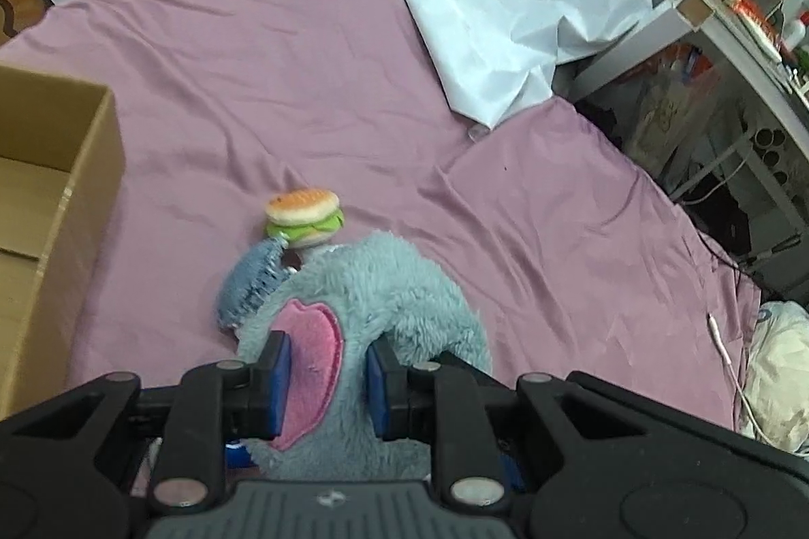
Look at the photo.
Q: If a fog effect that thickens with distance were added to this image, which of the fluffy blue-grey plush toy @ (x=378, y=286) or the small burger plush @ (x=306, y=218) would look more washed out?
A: The small burger plush
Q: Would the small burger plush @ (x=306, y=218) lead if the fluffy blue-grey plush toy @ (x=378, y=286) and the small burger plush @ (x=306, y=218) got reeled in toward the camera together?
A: No
